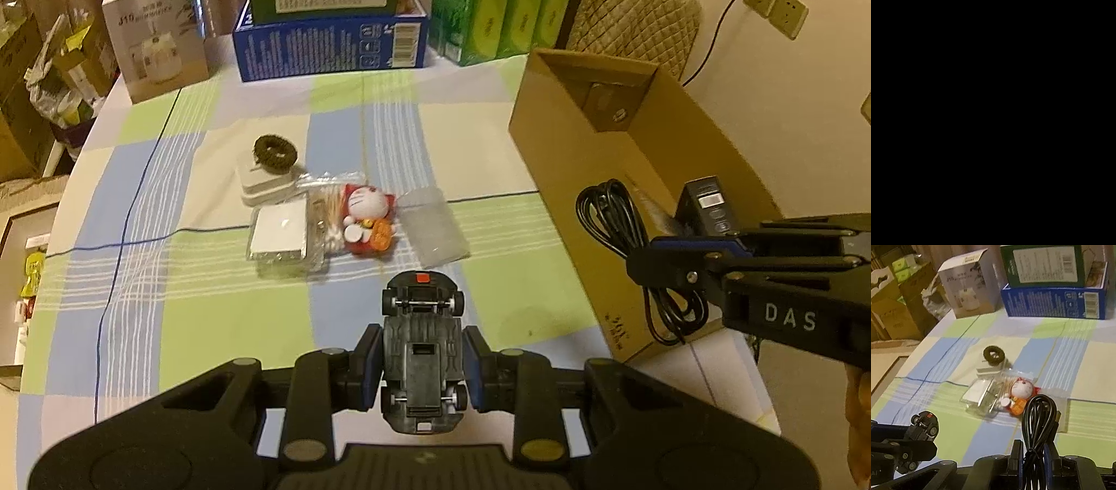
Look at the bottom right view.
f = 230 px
(1) what is distance of the spot at pixel (x=1056, y=338) to the camera
I need it in cm. No need to be exact. Number only.
Solution: 55
(2) whether the spot at pixel (x=1084, y=255) is farther from the viewer than the spot at pixel (x=1008, y=425)
True or false?
Solution: True.
(3) Camera distance of the spot at pixel (x=901, y=275) in cm? No need to be exact. Number only.
Solution: 146
(4) How much distance separates the camera from the spot at pixel (x=914, y=269) in cm? No need to be exact. Number only.
Solution: 140
(5) Any idea how far the spot at pixel (x=900, y=448) is from the spot at pixel (x=914, y=269) in cm? No need to be exact. Number only.
Solution: 149
(6) distance camera the spot at pixel (x=900, y=448)
I need it in cm. No need to be exact. Number only.
Solution: 17
